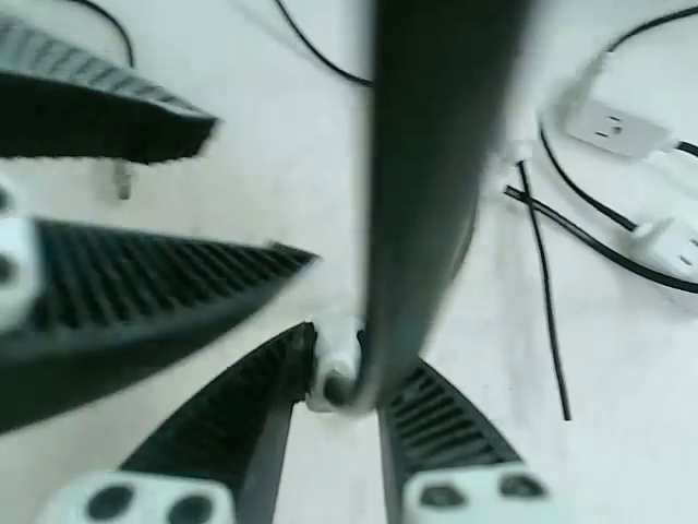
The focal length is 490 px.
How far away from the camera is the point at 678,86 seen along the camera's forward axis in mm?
289

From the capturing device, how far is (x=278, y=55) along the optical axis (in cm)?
27.9

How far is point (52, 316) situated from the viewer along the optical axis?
0.188 ft

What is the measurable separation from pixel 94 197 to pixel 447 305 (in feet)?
0.61

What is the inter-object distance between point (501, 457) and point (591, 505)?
18.5 cm

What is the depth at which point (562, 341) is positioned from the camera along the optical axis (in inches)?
9.65

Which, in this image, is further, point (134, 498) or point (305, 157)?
point (305, 157)

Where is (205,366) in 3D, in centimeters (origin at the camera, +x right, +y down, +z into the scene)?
(-7.2, 4.9, 23.3)

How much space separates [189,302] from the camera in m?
0.07

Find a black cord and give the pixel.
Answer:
[537,204]

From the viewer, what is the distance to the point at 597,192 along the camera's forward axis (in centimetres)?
26.8

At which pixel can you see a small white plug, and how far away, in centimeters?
(331, 368), 11.9 centimeters

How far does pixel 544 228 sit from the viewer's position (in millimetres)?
260

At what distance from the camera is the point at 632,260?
0.26 meters

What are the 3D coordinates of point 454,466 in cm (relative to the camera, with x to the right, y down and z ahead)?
(1.5, 3.3, 7.9)

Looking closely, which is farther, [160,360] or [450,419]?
[450,419]

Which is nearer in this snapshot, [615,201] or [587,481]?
[587,481]

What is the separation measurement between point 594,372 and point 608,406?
0.02 m
